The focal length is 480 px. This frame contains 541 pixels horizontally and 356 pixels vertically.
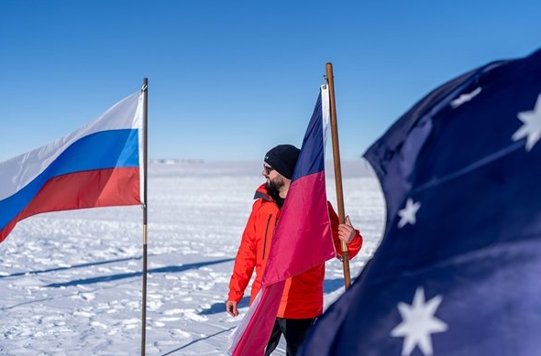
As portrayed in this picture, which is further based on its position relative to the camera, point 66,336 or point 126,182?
point 66,336

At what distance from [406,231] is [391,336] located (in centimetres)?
37

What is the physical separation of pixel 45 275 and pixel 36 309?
7.33 feet

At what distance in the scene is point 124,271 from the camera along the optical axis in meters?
8.41

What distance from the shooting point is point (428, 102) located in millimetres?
1925

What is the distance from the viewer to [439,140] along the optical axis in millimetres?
1772

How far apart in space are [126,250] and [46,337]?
5521 millimetres

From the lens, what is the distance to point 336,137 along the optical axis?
2631mm

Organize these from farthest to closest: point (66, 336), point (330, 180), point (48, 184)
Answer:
point (330, 180), point (66, 336), point (48, 184)

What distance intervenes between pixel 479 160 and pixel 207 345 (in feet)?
12.4

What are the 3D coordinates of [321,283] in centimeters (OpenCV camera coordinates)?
(34, 71, 317)

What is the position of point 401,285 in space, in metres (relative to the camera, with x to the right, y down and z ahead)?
(0.45, 0.37, 1.63)

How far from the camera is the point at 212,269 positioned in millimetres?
8349

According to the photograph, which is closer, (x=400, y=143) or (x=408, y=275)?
(x=408, y=275)

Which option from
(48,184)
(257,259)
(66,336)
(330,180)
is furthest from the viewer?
(330,180)

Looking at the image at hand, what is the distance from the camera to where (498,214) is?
1502 mm

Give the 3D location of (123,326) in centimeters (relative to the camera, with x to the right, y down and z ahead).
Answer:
(-165, 167, 538)

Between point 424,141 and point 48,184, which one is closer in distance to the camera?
point 424,141

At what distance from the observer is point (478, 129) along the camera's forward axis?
5.43 ft

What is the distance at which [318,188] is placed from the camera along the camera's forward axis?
9.09 ft

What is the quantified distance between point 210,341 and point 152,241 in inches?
275

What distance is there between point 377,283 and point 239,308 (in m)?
4.56

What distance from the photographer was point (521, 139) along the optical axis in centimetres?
153
